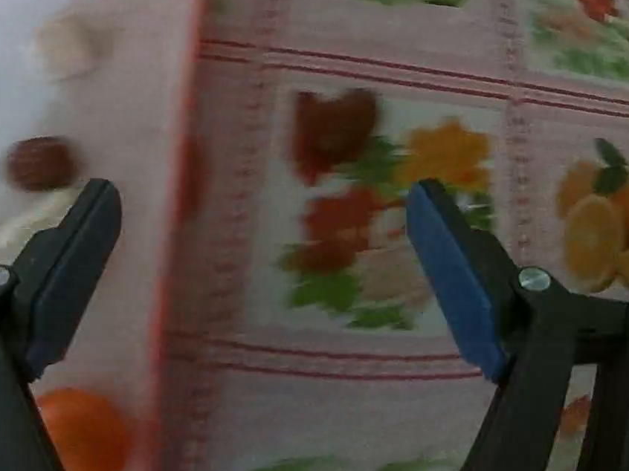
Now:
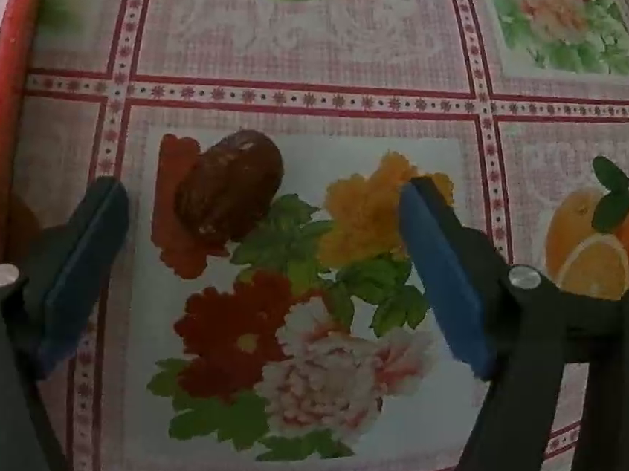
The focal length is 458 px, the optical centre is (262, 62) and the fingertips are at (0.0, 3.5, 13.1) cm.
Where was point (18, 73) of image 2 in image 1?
[194, 41]
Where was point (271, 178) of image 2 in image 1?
[367, 124]
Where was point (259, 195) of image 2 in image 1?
[358, 135]
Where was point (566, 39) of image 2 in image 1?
[582, 50]
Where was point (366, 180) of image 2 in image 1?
[432, 131]
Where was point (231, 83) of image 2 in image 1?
[341, 58]
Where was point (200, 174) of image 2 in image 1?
[318, 118]
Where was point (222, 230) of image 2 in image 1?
[332, 156]
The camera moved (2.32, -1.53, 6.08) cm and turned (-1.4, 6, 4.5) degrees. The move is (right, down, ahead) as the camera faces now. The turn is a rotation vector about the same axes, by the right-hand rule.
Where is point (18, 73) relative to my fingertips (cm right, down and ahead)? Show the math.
Same point in image 1: (194, 41)
Lens distortion: too large to triangulate
Depth: about 11.6 cm
Right of the camera: about -6.9 cm
Down from the camera: about 0.3 cm
Offset = (right, down, depth) - fingertips = (-6.9, 0.3, 11.6) - (0.0, 3.5, 13.1) = (-6.9, -3.2, -1.5) cm
Would closing now pinch that exact spot? no
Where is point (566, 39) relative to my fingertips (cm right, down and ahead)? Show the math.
Same point in image 1: (582, 50)
Lens distortion: too large to triangulate
Depth: about 16.6 cm
Right of the camera: about 13.1 cm
Down from the camera: about -1.0 cm
Offset = (right, down, depth) - fingertips = (13.1, -1.0, 16.6) - (0.0, 3.5, 13.1) = (13.1, -4.5, 3.5) cm
Would closing now pinch that exact spot? no
